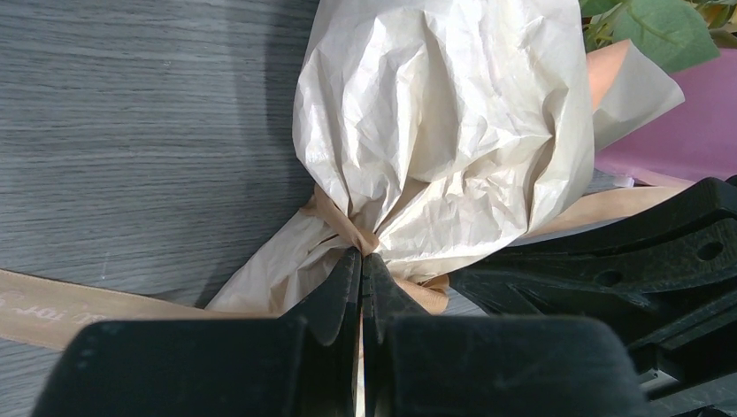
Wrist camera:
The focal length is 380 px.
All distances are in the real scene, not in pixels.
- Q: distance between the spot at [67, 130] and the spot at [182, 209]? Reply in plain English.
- roughly 0.048 m
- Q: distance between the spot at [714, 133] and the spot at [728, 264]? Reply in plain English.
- roughly 0.161 m
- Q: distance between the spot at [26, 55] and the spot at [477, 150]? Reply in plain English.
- roughly 0.153 m
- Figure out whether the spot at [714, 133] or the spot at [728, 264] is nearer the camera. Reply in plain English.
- The spot at [728, 264], I think.
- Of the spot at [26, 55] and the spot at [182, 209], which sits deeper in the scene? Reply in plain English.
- The spot at [182, 209] is farther.
